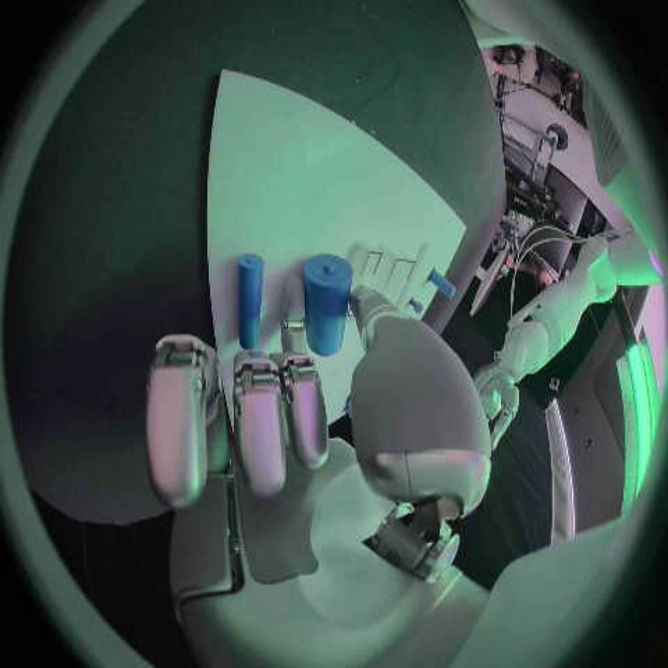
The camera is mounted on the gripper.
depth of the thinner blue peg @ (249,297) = 97 millimeters.
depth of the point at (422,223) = 188 millimeters.
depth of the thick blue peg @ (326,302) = 121 millimeters.
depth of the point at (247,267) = 89 millimeters.
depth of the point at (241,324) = 107 millimeters.
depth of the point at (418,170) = 140 millimeters.
